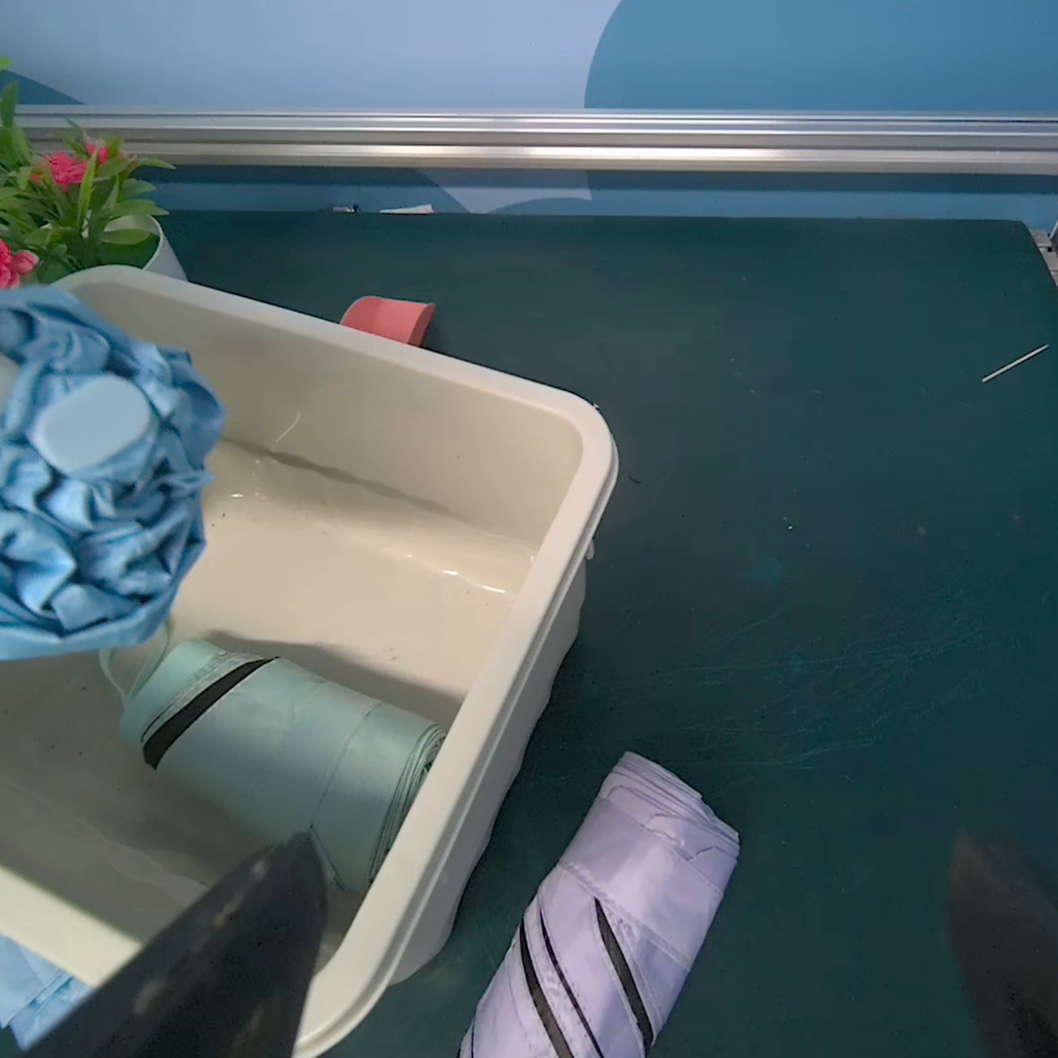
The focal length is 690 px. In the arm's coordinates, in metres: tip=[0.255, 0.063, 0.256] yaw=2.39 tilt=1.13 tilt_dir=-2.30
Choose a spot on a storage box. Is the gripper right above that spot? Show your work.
Storage box: at (409, 493)
Going straight down, the gripper lands at: (653, 1023)
Gap right in the image: about -0.127 m
Gap up in the image: about 0.211 m
Image right, in the arm's axes = (cos(yaw), sin(yaw)) = (cos(2.39), sin(2.39)) = (-0.731, 0.683)
Image up, in the arm's axes = (-sin(yaw), cos(yaw)) = (-0.683, -0.731)
Move = gap right * image right + gap up * image up = -0.127 * (-0.731, 0.683) + 0.211 * (-0.683, -0.731) = (-0.051, -0.241) m
New position = tip + move = (0.255, 0.063) + (-0.051, -0.241) = (0.204, -0.178) m
Length of the move = sqrt((-0.051)^2 + (-0.241)^2) = 0.246 m
Lined up (within 0.02 m)? 0.246 >= 0.02, so no
